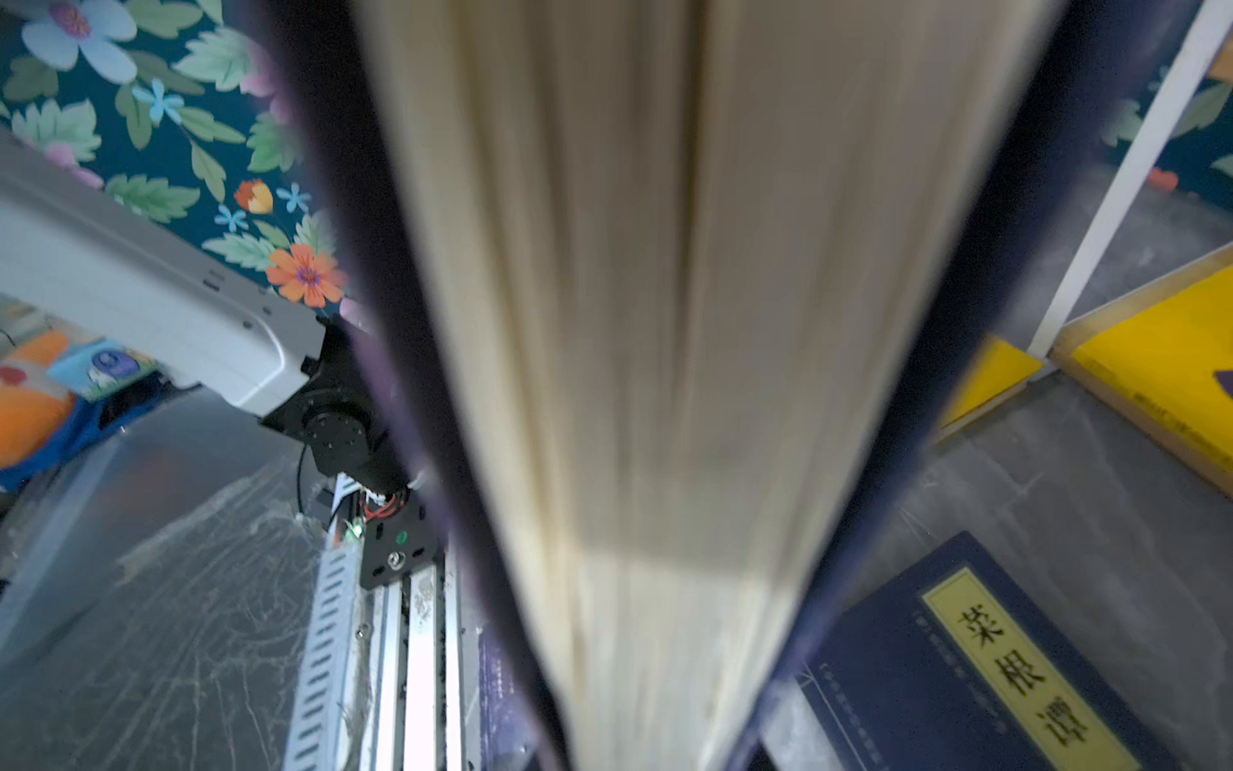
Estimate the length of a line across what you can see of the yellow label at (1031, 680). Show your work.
Actual span ≈ 3.1 cm
Edge pixels: (1004, 704), (1051, 664)
Span in the image = √((1051 - 1004)² + (704 - 664)²) = 62 px
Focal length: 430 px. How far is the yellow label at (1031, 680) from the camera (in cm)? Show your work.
Depth = focal length · actual span / span in the image = 430 · 3.1 / 62 = 21.5 cm
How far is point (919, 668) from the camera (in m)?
0.237
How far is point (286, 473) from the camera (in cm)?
47.0
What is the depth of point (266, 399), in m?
0.292
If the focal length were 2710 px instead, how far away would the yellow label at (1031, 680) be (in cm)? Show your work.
Depth = focal length · actual span / span in the image = 2710 · 3.1 / 62 = 135.5 cm
